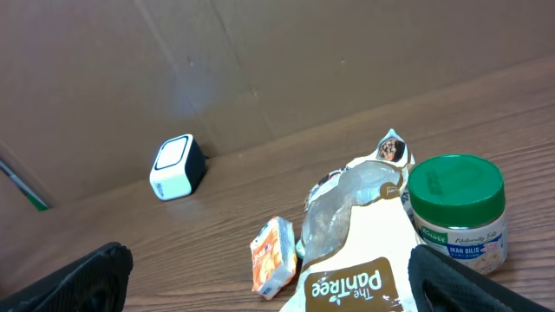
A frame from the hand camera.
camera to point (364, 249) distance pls Around 0.215 m.
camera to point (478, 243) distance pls Around 0.214 m.
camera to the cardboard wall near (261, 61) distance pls Around 0.574 m.
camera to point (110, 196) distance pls Around 0.762 m.
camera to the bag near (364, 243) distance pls Around 0.217 m.
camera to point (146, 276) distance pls Around 0.406 m.
